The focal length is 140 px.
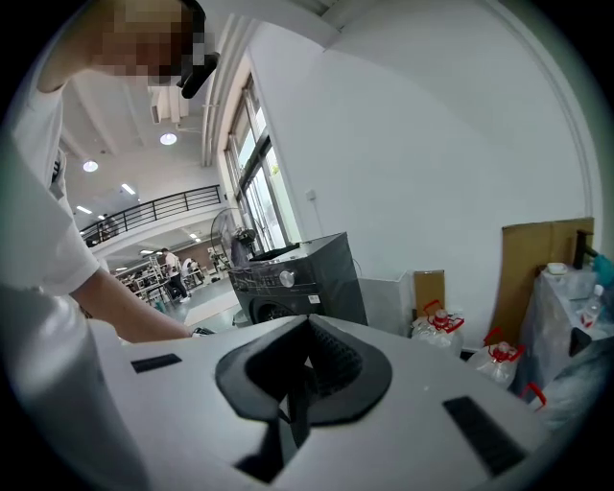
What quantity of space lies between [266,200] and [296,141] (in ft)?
5.738

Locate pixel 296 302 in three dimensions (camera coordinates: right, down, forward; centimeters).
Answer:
(-5.0, 22.9, 53.3)

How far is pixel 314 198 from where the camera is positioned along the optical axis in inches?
53.32

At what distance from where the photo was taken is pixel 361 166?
903 millimetres

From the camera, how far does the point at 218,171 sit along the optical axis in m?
4.183

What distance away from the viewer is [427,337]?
48.1 cm

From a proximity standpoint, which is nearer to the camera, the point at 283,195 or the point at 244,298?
the point at 244,298

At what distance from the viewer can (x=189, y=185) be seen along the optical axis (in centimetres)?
401.2

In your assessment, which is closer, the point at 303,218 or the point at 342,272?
the point at 342,272

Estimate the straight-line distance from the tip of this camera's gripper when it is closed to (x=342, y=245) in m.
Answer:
0.719

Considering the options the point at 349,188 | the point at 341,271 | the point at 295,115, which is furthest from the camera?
the point at 295,115

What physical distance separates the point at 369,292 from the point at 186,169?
6.335m

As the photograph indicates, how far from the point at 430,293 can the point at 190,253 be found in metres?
6.841

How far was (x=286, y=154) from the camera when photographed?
146.3cm

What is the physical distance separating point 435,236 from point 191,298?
5.193 m

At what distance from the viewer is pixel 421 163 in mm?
621

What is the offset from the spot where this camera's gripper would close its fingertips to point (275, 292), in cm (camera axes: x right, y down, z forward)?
(-13.3, 14.7, 46.2)

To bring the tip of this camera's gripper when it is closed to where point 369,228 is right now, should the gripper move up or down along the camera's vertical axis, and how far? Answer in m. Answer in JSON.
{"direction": "up", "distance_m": 0.160}

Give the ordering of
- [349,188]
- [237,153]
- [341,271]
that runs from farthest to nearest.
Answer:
1. [237,153]
2. [349,188]
3. [341,271]

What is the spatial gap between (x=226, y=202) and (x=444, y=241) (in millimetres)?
5642

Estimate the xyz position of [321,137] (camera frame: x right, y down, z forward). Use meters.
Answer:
(0.099, -0.880, 1.048)

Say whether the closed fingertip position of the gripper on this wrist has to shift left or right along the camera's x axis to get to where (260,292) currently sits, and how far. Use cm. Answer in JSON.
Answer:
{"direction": "left", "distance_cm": 21.9}

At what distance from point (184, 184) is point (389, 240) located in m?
6.062

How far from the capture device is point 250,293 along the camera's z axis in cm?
67.6

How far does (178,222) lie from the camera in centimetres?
387.6

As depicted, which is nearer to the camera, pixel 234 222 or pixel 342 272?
pixel 342 272

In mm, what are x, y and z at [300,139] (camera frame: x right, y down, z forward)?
(-89, -1008, 1229)
